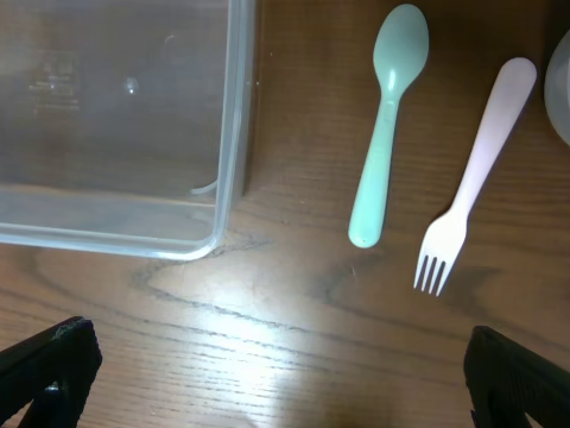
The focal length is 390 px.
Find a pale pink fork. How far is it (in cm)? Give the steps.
Pixel: (441, 244)
Opposite edges: (421, 290), (524, 58)
Size in pixels = √((524 - 421)² + (290 - 58)²) = 254 px
True size ≈ 16.2 cm
Depth = focal length · true size / size in pixels = 390 · 16.2 / 254 = 24.9 cm
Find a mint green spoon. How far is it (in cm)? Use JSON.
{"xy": [401, 48], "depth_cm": 24.1}
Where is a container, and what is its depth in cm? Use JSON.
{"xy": [74, 105], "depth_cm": 27.9}
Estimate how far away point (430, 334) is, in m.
0.276
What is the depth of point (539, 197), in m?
0.253
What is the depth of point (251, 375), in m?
0.298
